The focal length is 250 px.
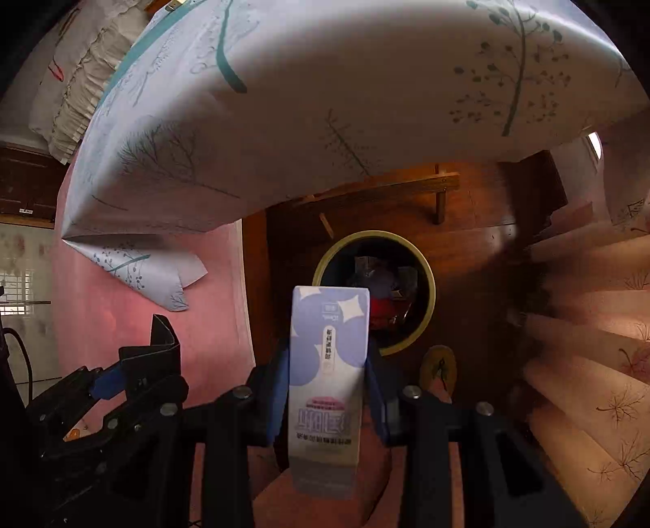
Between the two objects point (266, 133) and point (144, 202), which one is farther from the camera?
point (144, 202)

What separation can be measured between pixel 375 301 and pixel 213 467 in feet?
1.737

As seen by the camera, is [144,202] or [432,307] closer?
[144,202]

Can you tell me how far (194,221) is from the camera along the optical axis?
0.237 metres

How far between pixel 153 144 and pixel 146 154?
0.011 meters

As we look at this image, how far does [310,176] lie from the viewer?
18.4 centimetres

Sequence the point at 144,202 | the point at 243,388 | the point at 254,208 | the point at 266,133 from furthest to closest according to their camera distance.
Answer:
the point at 254,208 > the point at 144,202 > the point at 266,133 > the point at 243,388

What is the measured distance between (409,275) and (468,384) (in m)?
0.390

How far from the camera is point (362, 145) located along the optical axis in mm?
144

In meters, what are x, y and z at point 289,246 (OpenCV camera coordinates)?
(-0.115, -0.103, 0.775)

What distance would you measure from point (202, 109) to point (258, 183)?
0.093 meters

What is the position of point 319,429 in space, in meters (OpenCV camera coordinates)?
(-0.003, 0.066, 0.095)

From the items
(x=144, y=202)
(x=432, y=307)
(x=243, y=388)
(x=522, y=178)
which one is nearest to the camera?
(x=243, y=388)

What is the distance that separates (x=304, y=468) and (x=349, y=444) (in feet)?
0.084

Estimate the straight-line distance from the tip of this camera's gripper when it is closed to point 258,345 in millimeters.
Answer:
458

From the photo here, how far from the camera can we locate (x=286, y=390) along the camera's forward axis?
9.6 centimetres

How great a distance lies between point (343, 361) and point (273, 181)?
14.7 centimetres

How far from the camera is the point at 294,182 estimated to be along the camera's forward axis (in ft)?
0.625

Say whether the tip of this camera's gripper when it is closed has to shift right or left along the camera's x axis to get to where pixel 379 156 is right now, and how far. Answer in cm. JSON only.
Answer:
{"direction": "right", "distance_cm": 3.7}

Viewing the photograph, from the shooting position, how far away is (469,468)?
49 millimetres

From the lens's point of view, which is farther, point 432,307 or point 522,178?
point 522,178

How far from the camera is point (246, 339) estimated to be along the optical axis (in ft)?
1.585

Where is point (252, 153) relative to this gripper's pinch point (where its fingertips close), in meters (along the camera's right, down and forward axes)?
(-0.048, -0.116, 0.008)

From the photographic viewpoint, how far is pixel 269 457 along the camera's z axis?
45.6cm

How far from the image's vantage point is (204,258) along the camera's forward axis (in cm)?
39.7

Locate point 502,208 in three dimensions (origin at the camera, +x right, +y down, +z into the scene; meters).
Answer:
(0.505, -0.205, 0.561)

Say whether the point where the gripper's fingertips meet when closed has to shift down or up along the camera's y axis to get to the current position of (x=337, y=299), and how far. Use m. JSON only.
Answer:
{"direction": "up", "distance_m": 0.028}
